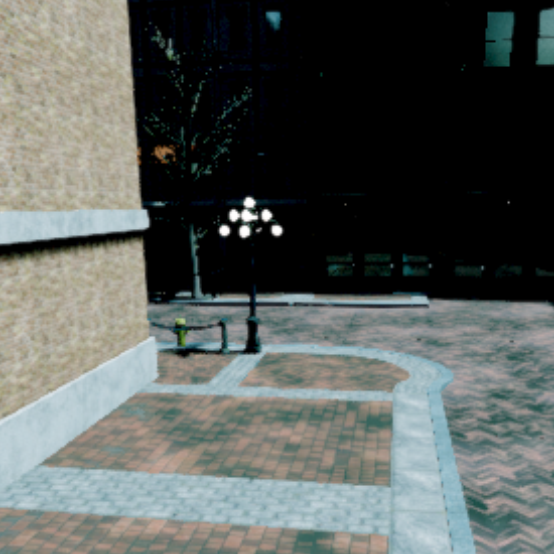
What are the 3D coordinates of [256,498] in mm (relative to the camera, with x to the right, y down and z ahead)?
(-248, 2806, 7729)

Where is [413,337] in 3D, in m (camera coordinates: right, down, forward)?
(3.88, 1.83, 18.11)

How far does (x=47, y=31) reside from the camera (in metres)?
10.0

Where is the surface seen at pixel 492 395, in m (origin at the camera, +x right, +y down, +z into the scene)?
(4.25, 2.41, 12.41)

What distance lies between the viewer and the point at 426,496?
7701 mm

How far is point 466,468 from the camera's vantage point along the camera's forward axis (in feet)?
29.2

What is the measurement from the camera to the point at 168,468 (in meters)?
8.78

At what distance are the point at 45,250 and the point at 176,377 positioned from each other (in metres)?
4.91

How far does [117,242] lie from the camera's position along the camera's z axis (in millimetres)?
12186

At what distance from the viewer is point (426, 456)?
29.6 ft

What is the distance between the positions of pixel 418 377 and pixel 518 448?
13.4ft

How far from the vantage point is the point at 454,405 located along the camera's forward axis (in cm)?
1180

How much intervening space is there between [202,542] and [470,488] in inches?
147

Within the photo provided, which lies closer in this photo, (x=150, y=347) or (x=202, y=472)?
(x=202, y=472)

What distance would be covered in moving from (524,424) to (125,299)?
763 centimetres

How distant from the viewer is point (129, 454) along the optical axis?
30.6 ft

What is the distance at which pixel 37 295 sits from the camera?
9.40m

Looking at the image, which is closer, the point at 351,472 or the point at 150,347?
the point at 351,472

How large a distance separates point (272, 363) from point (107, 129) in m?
6.11

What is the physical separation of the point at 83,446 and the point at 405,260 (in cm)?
1818
